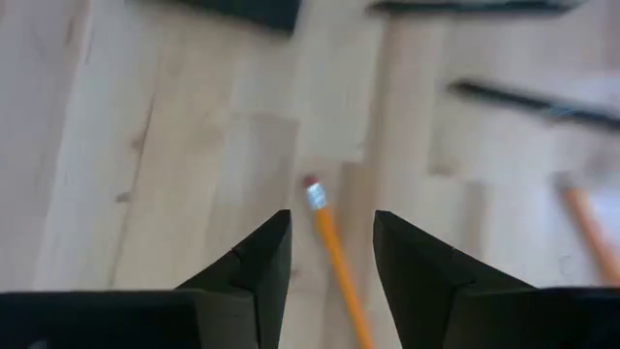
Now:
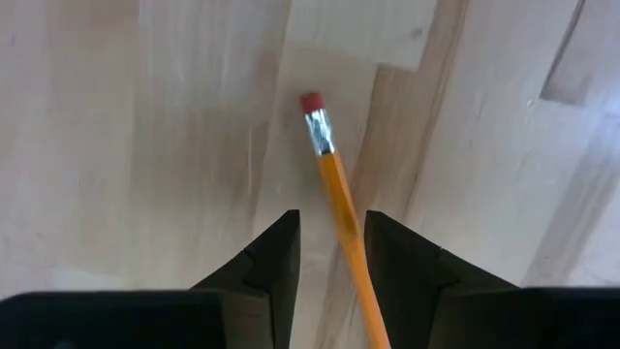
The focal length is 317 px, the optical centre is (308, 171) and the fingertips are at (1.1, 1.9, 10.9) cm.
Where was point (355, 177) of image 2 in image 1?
[336, 224]
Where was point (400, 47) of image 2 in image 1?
[352, 153]
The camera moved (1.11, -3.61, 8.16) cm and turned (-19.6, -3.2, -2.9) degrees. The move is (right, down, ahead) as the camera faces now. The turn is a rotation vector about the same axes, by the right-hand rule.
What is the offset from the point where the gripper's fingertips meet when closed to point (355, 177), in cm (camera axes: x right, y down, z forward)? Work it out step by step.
In image 1: (336, 224)
Lens distortion: small
Corrected for the turn = (336, 224) rotated by (19.6, 3.2, 2.9) degrees = (354, 116)
Parallax in y = 116 - 177 = -61 px
Pixels from centre = 116 - 171 = -55 px
Depth = (focal length · move down - pixels from centre · move ahead) / parallax = (317 · (-3.61) - (-55) · 8.16) / (-61) = (-1144.37 - (-448.8)) / (-61) = -695.57 / (-61) = 11.4 cm
Right of the camera = (x - centre x) · depth / focal length = (355 - 308) · 11.4 / 317 = 1.7 cm
Down from the camera = (y - centre y) · depth / focal length = (177 - 171) · 11.4 / 317 = 0.2 cm
From the fingertips = (right, down, depth) - fingertips = (1.7, 0.2, 11.4) - (1.1, 1.9, 10.9) = (0.6, -1.7, 0.5) cm
Between the fingers? maybe
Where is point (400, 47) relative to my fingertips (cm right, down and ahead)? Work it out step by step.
In image 1: (352, 153)
Lens distortion: small, but there's too little parallax to triangulate reliably
Depth ≈ 9.9 cm
Right of the camera = (x - centre x) · depth / focal length = (400 - 308) · 9.9 / 317 = 2.9 cm
Down from the camera = (y - centre y) · depth / focal length = (47 - 171) · 9.9 / 317 = -3.9 cm
From the fingertips = (right, down, depth) - fingertips = (2.9, -3.9, 9.9) - (1.1, 1.9, 10.9) = (1.8, -5.8, -1.0) cm
Between the fingers? no
